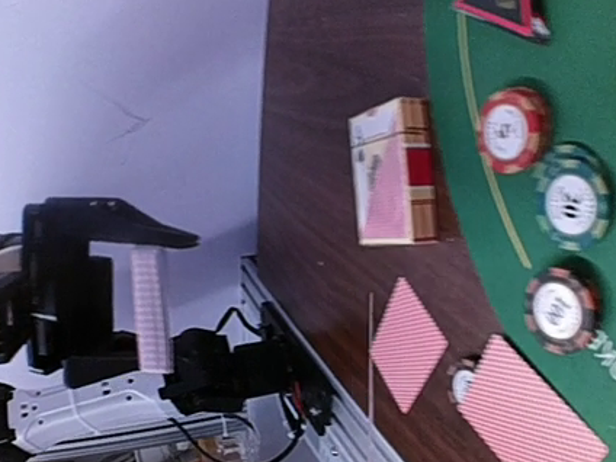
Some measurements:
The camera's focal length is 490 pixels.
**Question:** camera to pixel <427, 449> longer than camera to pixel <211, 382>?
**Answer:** no

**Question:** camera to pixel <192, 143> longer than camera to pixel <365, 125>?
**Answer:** yes

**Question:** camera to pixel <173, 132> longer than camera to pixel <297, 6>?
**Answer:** yes

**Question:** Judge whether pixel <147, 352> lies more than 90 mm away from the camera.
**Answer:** yes

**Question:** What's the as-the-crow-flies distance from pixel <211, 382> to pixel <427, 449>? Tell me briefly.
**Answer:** The direct distance between pixel <211, 382> and pixel <427, 449> works out to 242 mm.

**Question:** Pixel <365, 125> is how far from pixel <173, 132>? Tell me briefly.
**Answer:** A string stretched from pixel <173, 132> to pixel <365, 125> would measure 373 mm.

